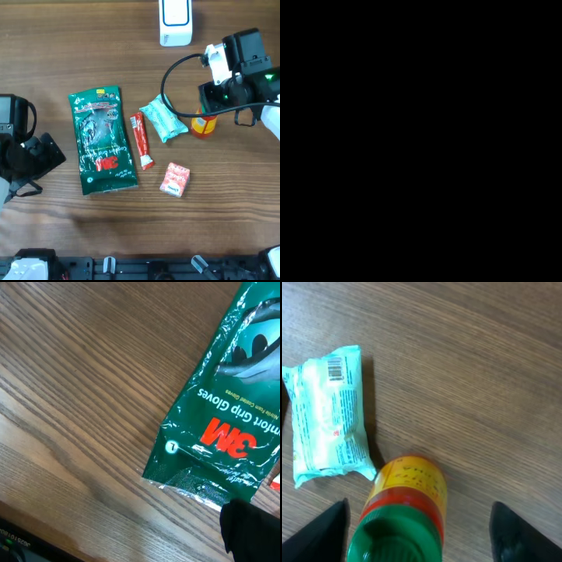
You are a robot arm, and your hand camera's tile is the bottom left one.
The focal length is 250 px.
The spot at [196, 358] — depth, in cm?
26.4 centimeters
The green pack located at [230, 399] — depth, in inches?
10.5 inches
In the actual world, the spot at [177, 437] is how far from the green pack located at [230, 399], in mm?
65 millimeters
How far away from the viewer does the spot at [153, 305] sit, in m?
0.243 meters
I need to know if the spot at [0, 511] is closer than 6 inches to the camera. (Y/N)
N
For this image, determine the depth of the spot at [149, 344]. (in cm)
25.3 centimeters
